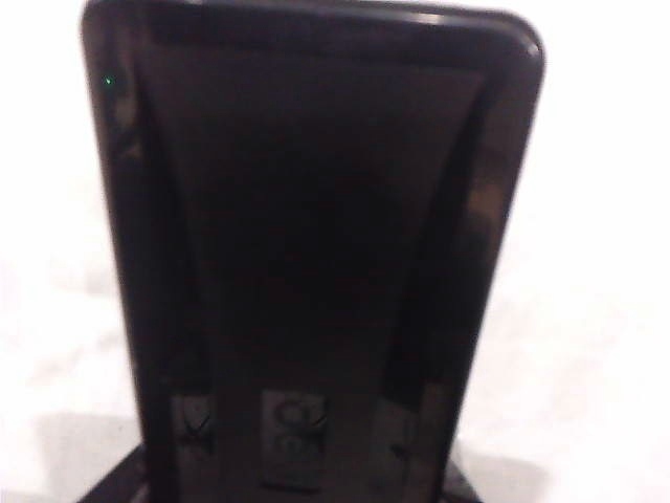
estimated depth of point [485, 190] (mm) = 69
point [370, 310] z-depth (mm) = 76
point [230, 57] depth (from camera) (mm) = 62
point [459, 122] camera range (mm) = 65
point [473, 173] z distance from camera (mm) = 68
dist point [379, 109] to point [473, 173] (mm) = 16
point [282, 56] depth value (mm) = 62
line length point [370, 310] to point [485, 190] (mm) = 26
